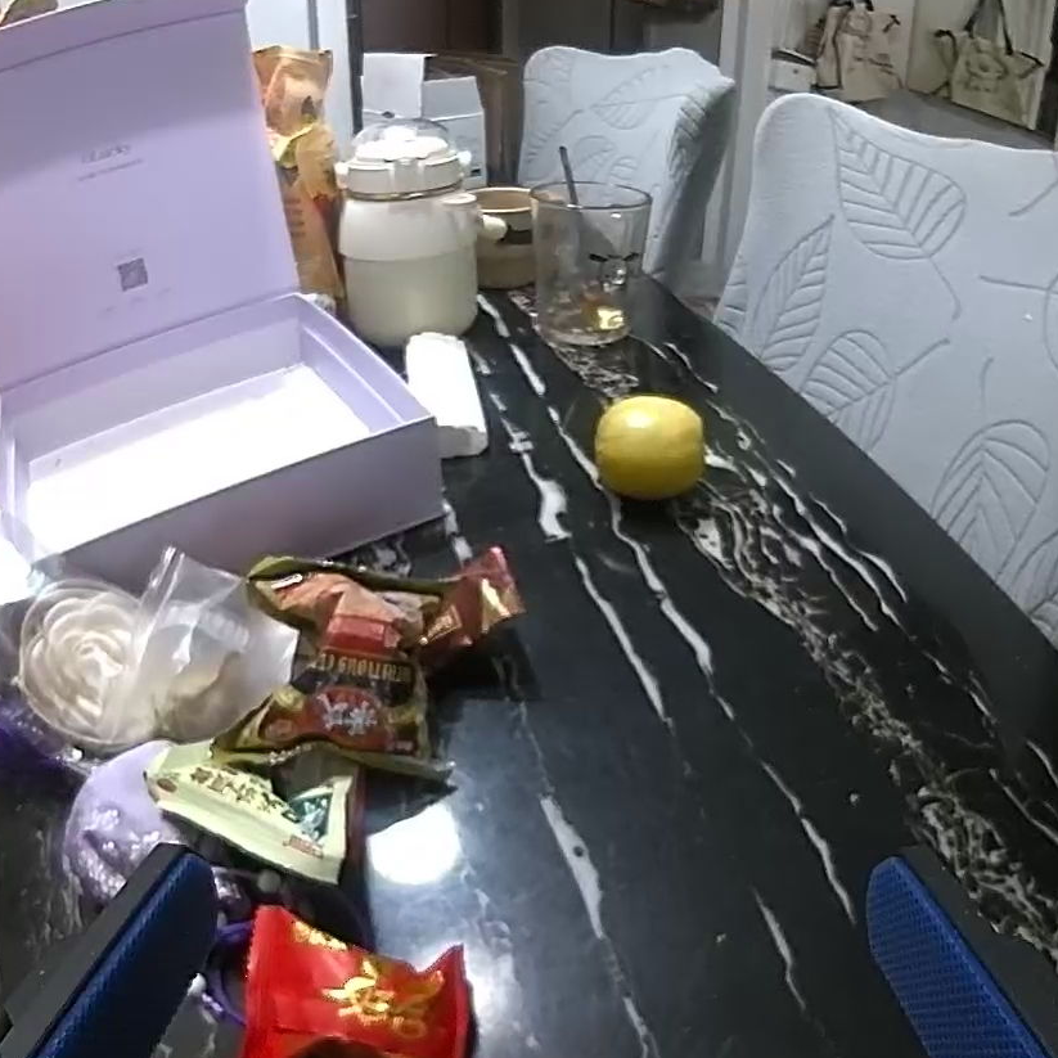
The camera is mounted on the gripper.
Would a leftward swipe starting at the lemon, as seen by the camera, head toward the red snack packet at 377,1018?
Yes.
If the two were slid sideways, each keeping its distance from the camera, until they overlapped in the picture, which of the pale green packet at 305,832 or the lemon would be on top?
The pale green packet.
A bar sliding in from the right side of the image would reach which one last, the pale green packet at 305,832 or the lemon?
The pale green packet.
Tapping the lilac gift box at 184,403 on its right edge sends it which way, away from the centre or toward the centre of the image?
Away from the centre.
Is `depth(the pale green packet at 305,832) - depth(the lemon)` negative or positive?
Negative.
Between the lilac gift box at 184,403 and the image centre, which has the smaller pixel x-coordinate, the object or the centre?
The object.
